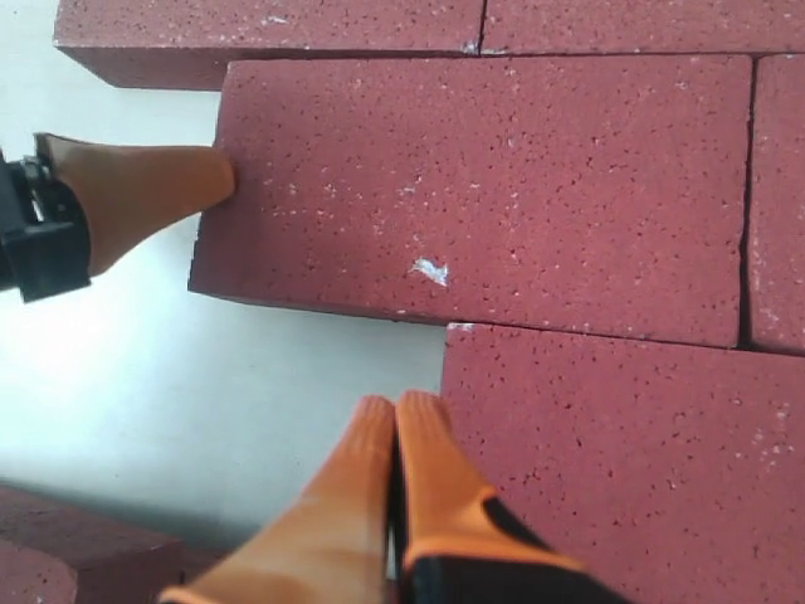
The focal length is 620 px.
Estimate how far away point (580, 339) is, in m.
0.246
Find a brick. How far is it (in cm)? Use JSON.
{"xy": [571, 188], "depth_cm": 25.8}
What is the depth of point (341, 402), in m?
0.315
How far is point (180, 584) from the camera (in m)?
0.260
